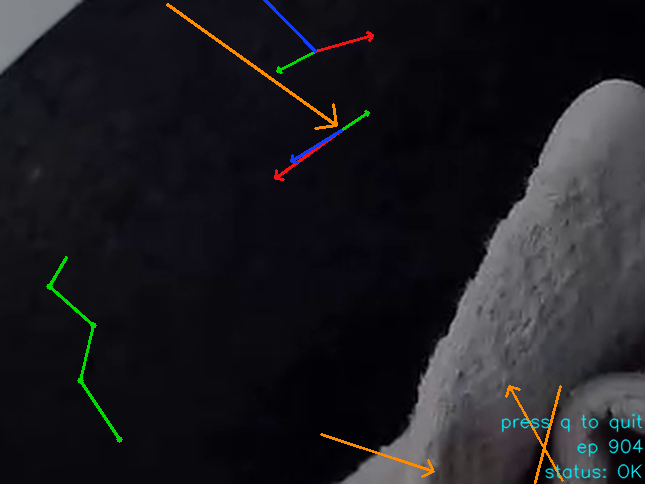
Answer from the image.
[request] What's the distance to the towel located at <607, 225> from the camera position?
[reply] Around 134 mm
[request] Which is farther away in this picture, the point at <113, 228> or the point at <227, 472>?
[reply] The point at <113, 228>
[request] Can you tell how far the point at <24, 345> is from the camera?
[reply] Around 308 mm
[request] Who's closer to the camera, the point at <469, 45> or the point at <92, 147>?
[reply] The point at <469, 45>
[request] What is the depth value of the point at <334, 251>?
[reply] Around 257 mm
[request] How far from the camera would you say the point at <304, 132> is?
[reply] Around 281 mm
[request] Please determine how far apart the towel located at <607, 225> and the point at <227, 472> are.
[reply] Around 135 mm
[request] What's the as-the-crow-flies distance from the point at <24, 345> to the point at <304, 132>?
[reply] Around 97 mm
